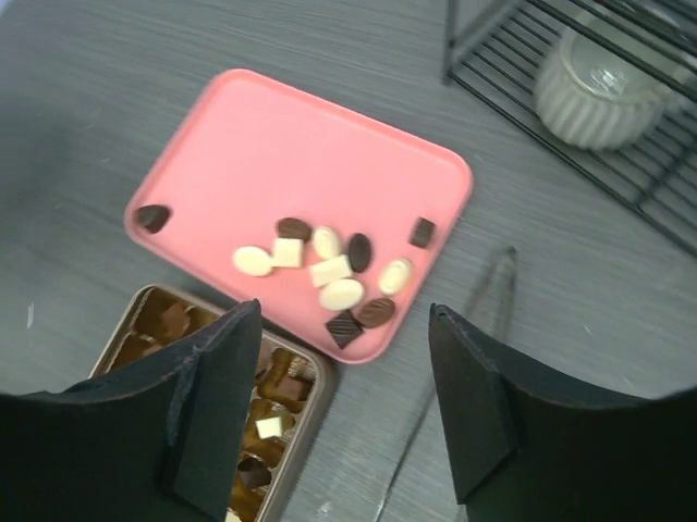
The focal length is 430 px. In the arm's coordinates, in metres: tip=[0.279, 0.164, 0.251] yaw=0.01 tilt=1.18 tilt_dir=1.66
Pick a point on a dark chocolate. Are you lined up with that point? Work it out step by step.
Dark chocolate: pixel (359, 250)
Spot straight below the gripper: (395, 359)
Error right in the picture ≈ -0.029 m
Error up in the picture ≈ 0.095 m
Picture right, in the arm's axes = (cos(yaw), sin(yaw)) = (cos(0.01), sin(0.01)) = (1.000, 0.010)
Picture up, in the arm's axes = (-sin(yaw), cos(yaw)) = (-0.010, 1.000)
Move = error right × picture right + error up × picture up = -0.029 × (1.000, 0.010) + 0.095 × (-0.010, 1.000) = (-0.030, 0.095) m
New position = tip + move = (0.279, 0.164) + (-0.030, 0.095) = (0.249, 0.259) m
Length of the move = √((-0.030)² + 0.095²) = 0.100 m
Lined up (within 0.02 m)? 0.100 ≥ 0.02, so no
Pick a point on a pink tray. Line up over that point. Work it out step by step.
Pink tray: pixel (263, 152)
Spot straight below the gripper: (395, 359)
Error right in the picture ≈ -0.133 m
Error up in the picture ≈ 0.211 m
Picture right, in the arm's axes = (cos(yaw), sin(yaw)) = (cos(0.01), sin(0.01)) = (1.000, 0.010)
Picture up, in the arm's axes = (-sin(yaw), cos(yaw)) = (-0.010, 1.000)
Move = error right × picture right + error up × picture up = -0.133 × (1.000, 0.010) + 0.211 × (-0.010, 1.000) = (-0.135, 0.210) m
New position = tip + move = (0.279, 0.164) + (-0.135, 0.210) = (0.144, 0.374) m
Length of the move = √((-0.135)² + 0.210²) = 0.250 m
Lined up before moving (within 0.02 m)? 0.250 ≥ 0.02, so no
